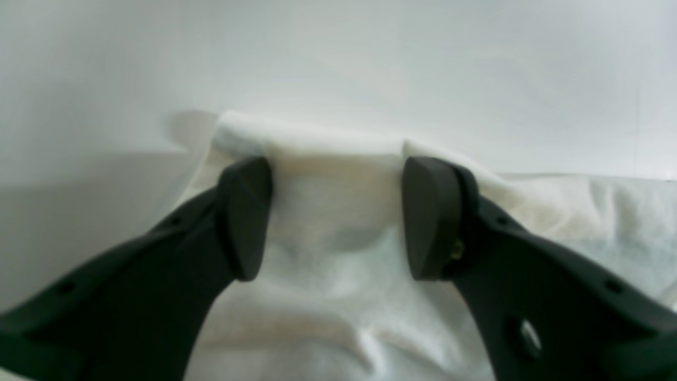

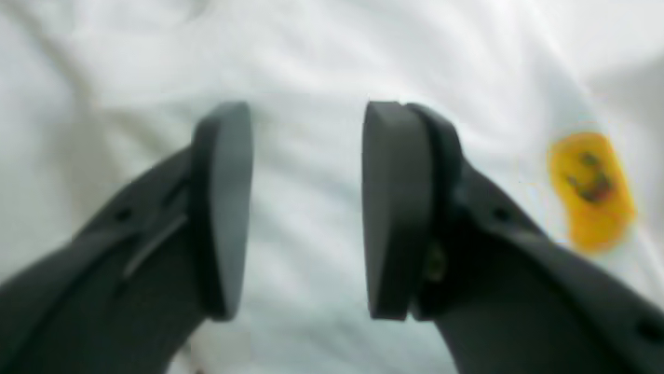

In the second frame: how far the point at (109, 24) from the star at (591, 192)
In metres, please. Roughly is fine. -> 0.21 m
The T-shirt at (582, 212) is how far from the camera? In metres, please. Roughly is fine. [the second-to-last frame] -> 0.13 m
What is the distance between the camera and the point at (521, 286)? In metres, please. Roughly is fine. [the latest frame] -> 0.07 m
